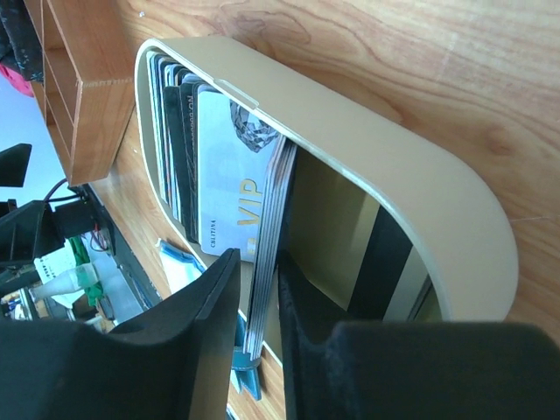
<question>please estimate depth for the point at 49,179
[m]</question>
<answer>In camera coordinates, the point at 49,179 has a depth of 0.908 m.</answer>
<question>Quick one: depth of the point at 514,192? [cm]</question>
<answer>From where the picture was taken, the point at 514,192 is about 10.5 cm away.</answer>
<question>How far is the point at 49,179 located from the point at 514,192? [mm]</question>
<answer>distance from the point at 49,179 to the point at 514,192 is roughly 1025 mm</answer>
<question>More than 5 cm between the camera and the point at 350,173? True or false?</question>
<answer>True.</answer>
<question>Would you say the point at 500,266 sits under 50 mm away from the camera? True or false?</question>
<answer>False.</answer>
